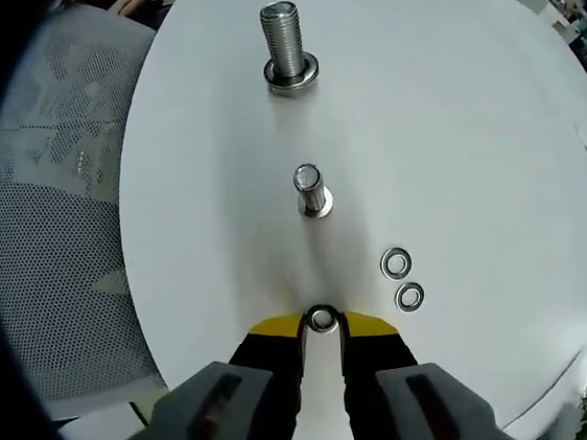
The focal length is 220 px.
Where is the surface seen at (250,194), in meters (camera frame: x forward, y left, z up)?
(0.134, 0.027, 0.015)

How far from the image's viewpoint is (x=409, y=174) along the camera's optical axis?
120mm

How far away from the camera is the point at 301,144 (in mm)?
131

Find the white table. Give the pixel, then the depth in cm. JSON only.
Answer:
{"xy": [470, 124], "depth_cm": 11.5}

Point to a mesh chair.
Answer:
[62,208]

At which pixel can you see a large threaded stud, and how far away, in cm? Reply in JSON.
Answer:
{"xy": [286, 41], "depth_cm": 8.8}

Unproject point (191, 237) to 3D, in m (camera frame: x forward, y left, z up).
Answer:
(0.138, 0.069, -0.012)

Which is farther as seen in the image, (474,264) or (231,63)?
(231,63)

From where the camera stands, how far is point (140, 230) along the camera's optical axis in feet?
0.480

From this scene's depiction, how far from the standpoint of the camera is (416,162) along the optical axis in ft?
0.394

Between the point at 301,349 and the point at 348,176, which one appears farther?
the point at 348,176

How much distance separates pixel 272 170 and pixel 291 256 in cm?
5.3

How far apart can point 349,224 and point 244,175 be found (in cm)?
7.1

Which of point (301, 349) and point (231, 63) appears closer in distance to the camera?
point (301, 349)

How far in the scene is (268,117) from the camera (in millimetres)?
136

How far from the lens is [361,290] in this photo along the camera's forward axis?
0.120 m

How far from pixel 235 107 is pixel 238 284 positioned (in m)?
0.122

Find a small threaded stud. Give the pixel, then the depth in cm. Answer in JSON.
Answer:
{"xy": [309, 189], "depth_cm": 6.7}

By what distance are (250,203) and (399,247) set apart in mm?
93

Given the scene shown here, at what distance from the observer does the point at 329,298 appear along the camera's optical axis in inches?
4.80

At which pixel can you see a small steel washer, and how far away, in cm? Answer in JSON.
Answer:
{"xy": [323, 320], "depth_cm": 12.1}

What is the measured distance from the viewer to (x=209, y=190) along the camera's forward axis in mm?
138
